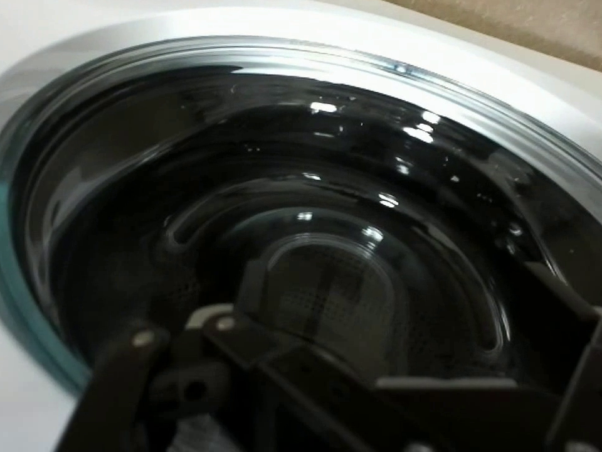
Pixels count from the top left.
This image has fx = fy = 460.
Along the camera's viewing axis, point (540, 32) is 75.2 centimetres out.
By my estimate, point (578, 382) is 8.9 centimetres from the camera.
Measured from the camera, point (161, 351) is 10.5 centimetres away.
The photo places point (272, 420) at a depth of 9.5 centimetres.
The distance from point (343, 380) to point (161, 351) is 4.3 centimetres.
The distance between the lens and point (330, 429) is 7.7 centimetres.
